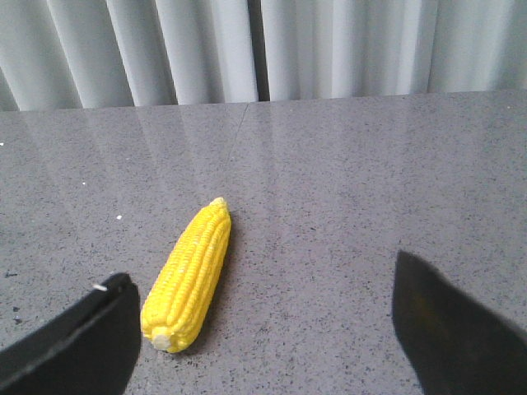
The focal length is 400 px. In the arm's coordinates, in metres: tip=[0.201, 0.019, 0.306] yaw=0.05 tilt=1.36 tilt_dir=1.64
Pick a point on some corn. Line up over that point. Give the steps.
Corn: at (191, 276)
Where the gripper would land: below the picture
Offset right in the picture ≈ -0.079 m
Offset up in the picture ≈ 0.161 m
Picture right, in the arm's axes = (cos(yaw), sin(yaw)) = (cos(0.05), sin(0.05)) = (0.999, 0.050)
Picture up, in the arm's axes = (-sin(yaw), cos(yaw)) = (-0.050, 0.999)
Move = offset right × picture right + offset up × picture up = -0.079 × (0.999, 0.050) + 0.161 × (-0.050, 0.999) = (-0.087, 0.157) m
Goal = tip + move = (0.201, 0.019) + (-0.087, 0.157) = (0.114, 0.176) m
Distance to move = √((-0.087)² + 0.157²) = 0.179 m
Lined up before moving (within 0.02 m)? 0.179 ≥ 0.02, so no
